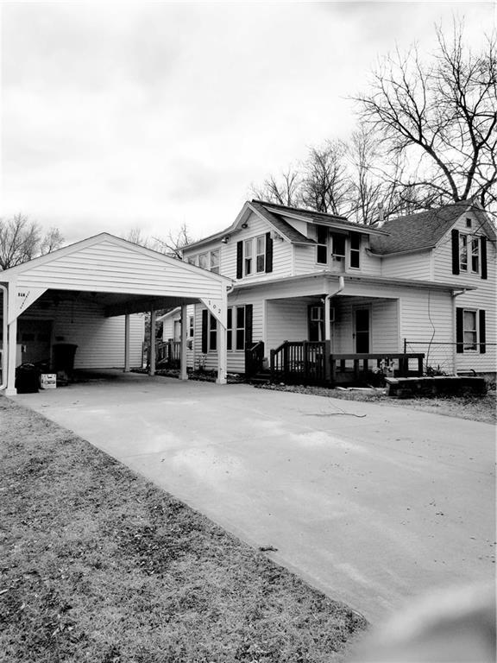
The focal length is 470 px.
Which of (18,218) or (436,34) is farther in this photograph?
(18,218)

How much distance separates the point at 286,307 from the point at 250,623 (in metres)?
15.0

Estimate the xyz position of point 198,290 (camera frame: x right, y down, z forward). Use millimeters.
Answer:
(-1527, -1261, 14391)

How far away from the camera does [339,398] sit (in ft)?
35.9

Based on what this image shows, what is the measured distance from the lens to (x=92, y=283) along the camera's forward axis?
41.6ft

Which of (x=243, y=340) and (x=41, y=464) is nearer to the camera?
(x=41, y=464)

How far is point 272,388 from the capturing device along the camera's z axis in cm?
1322

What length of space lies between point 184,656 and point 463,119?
18.6 metres

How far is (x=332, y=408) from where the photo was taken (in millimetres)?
9250

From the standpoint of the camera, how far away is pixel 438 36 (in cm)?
1700

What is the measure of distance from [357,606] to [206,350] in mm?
17359

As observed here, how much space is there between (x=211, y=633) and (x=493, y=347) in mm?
20982

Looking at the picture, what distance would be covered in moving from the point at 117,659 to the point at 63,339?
2061 centimetres

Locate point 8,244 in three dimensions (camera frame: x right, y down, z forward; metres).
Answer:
(-18.31, -6.61, 35.62)

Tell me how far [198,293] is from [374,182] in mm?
21937

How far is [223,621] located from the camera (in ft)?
7.36

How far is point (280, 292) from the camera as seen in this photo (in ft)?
51.1

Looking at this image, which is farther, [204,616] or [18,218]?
[18,218]

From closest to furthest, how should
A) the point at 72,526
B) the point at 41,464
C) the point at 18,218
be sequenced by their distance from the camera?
the point at 72,526 < the point at 41,464 < the point at 18,218

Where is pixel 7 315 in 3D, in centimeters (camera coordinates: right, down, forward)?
(-599, -40, 1161)

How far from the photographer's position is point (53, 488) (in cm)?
429

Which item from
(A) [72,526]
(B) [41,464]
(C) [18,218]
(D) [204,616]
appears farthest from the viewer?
(C) [18,218]

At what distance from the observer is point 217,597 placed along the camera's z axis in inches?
96.3
